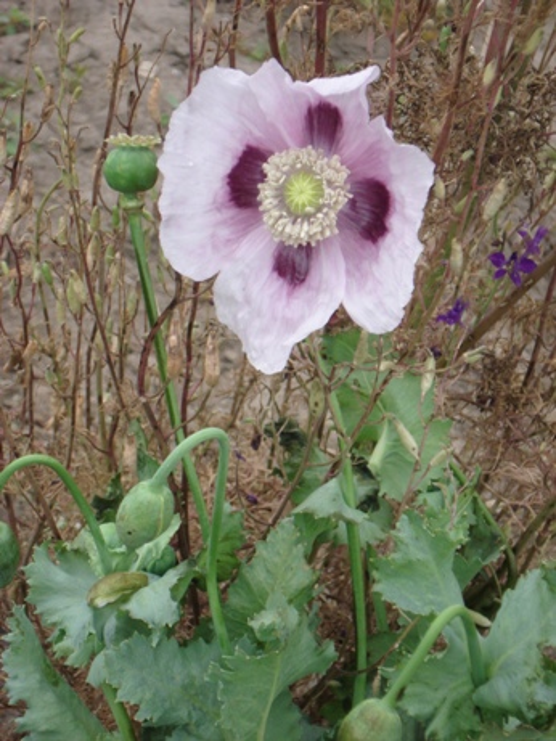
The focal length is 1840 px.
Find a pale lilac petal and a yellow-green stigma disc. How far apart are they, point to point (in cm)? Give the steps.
Pale lilac petal: at (208, 172), depth ~ 69.6 cm
Yellow-green stigma disc: at (304, 193), depth ~ 69.7 cm
Difference across the image ~ 3.7 cm
Depth difference = 69.7 - 69.6 = 0.1 cm
Distance = sqrt(difference across the image**2 + depth difference**2) = sqrt(3.7**2 + 0.1**2) = 3.7 cm
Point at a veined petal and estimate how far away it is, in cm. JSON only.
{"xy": [389, 235], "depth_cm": 68.8}
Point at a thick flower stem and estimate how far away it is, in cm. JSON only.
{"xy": [159, 352], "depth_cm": 75.2}
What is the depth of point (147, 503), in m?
0.653
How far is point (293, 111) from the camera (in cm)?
68.7
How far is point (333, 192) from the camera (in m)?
0.708
